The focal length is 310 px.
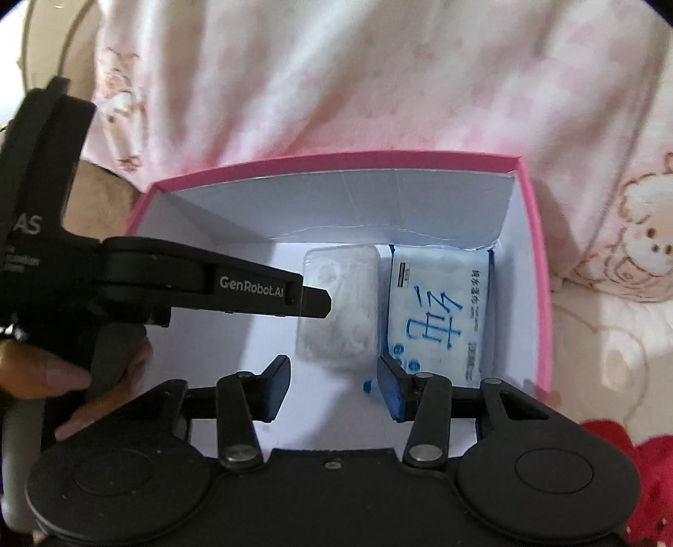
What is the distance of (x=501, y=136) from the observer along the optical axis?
15.4 cm

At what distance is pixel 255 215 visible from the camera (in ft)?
0.839

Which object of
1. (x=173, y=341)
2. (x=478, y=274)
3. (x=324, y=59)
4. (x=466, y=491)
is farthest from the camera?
(x=173, y=341)

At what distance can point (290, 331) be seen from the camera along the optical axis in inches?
10.14

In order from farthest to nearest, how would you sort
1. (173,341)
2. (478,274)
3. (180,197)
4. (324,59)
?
(173,341)
(180,197)
(478,274)
(324,59)

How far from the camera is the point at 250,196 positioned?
0.756 feet

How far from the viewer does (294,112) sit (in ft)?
0.638

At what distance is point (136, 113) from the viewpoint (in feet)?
0.703

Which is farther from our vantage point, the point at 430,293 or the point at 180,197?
the point at 180,197

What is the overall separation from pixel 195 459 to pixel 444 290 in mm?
203

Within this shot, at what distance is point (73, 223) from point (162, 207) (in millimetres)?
310

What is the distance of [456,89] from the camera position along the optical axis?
0.496 feet

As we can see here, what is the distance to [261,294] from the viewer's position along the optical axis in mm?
116

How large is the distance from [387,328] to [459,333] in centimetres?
5.2

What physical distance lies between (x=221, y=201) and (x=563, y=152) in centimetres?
25.4

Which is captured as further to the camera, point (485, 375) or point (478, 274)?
point (478, 274)

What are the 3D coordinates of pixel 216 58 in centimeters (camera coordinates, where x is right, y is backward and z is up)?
(-8.6, -17.2, 17.2)

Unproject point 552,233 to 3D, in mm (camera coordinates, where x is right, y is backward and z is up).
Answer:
(153, -177, 40)

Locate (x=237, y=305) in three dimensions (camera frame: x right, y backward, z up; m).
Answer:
(-0.034, -0.108, -0.005)

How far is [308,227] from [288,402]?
14.4cm

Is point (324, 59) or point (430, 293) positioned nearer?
point (324, 59)

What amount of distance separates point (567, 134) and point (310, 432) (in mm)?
268

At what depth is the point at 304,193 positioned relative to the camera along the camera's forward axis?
0.218 metres
